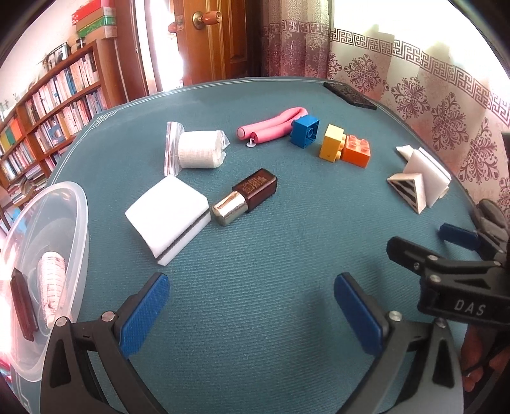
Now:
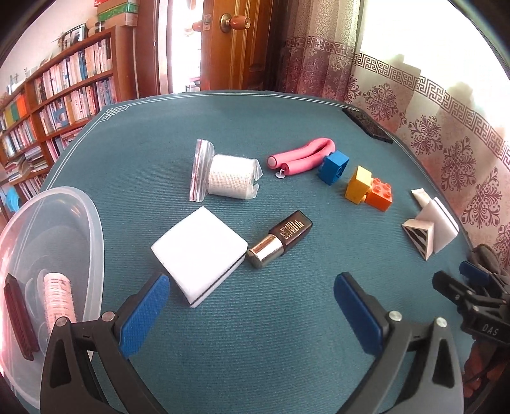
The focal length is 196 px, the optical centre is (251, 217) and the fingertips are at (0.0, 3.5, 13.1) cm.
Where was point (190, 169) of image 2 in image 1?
[164, 149]
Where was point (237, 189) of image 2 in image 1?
[204, 157]
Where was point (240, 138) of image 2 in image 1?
[215, 119]
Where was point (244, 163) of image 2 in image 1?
[209, 135]
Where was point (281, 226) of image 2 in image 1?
[244, 183]
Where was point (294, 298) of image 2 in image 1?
[263, 252]
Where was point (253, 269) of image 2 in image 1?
[221, 227]
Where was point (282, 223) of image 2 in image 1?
[245, 180]
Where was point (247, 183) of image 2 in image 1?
[212, 151]
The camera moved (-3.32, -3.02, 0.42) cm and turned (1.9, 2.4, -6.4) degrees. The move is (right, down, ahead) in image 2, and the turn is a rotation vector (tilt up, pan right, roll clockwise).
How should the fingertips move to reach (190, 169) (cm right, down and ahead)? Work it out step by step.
Same point in image 1: (164, 149)
Lens distortion: too large to triangulate
Depth by eye ≈ 21.2 cm
Right of the camera ≈ -7.0 cm
Down from the camera ≈ -5.5 cm
From the fingertips = (right, down, depth) − fingertips = (-7.0, -5.5, 21.2) − (0.0, 3.5, 13.1) = (-7.0, -9.0, 8.1) cm
Would closing now pinch that exact spot? no
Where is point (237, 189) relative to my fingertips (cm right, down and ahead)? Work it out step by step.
Same point in image 1: (204, 157)
Lens distortion: small
Without the rotation = (204, 157) rotated by (-1.9, -2.4, 6.4) degrees = (202, 158)
Disparity in x = 202 − 237 = -35 px
Pixels from centre = 202 − 251 = -49 px
Depth = (focal length × move right − pixels from centre × move ahead) / disparity = (196 × (-3.32) − (-49) × 0.42) / (-35) = (-650.72 − (-20.58)) / (-35) = -630.14 / (-35) = 18.0 cm
Right of the camera = (x − centre x) × depth / focal length = (237 − 251) × 18.0 / 196 = -1.3 cm
Down from the camera = (y − centre y) × depth / focal length = (189 − 217) × 18.0 / 196 = -2.6 cm
From the fingertips = (right, down, depth) − fingertips = (-1.3, -2.6, 18.0) − (0.0, 3.5, 13.1) = (-1.3, -6.1, 4.9) cm
Would closing now pinch that exact spot? no
